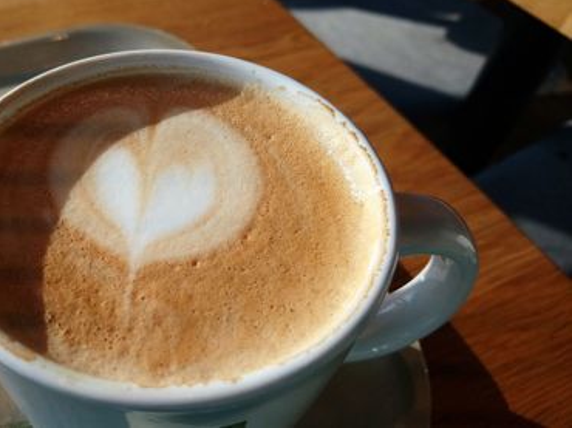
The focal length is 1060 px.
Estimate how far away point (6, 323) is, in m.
0.210
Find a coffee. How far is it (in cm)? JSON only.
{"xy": [167, 227], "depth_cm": 23.0}
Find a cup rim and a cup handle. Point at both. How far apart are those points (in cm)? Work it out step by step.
Cup rim: pixel (121, 388), depth ≈ 19.7 cm
Cup handle: pixel (429, 283), depth ≈ 23.7 cm
Difference across the image ≈ 6.9 cm
Depth difference = 23.7 − 19.7 = 4.0 cm
Distance = √(difference across the image² + depth difference²) = √(6.9² + 4.0²) = 8.0 cm
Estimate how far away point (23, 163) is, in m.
0.240
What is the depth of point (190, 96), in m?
0.255
